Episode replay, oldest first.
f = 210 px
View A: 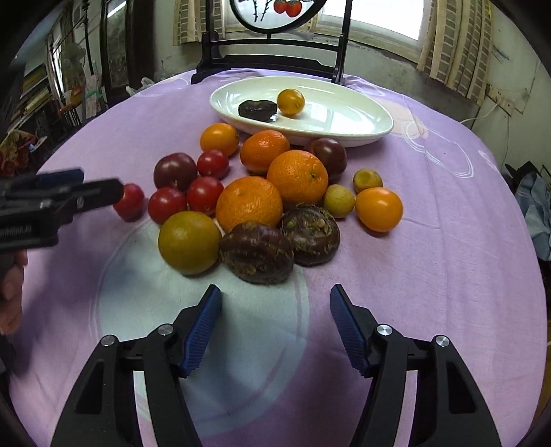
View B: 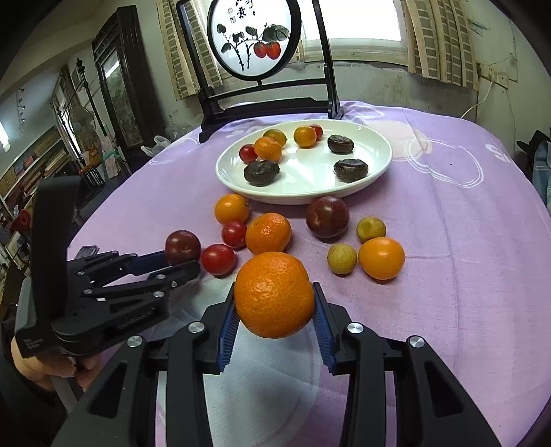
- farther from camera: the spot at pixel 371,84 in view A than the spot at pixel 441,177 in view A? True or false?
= True
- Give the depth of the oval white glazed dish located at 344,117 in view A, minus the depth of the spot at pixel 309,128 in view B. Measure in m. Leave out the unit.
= -0.045
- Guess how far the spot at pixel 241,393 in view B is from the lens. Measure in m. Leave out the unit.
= 0.120
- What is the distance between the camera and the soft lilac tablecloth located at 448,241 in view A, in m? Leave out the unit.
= 0.154
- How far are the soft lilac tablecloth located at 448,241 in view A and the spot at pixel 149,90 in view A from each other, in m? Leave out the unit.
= 0.637
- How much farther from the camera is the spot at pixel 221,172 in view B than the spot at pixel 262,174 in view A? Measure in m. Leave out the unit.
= 0.097
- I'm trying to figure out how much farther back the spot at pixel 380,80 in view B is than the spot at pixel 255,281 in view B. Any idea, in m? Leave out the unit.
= 0.620
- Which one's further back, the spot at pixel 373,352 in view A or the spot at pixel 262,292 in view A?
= spot at pixel 262,292 in view A
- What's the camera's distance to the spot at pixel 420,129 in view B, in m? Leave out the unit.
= 0.319
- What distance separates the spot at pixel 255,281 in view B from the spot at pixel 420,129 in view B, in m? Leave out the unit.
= 0.445
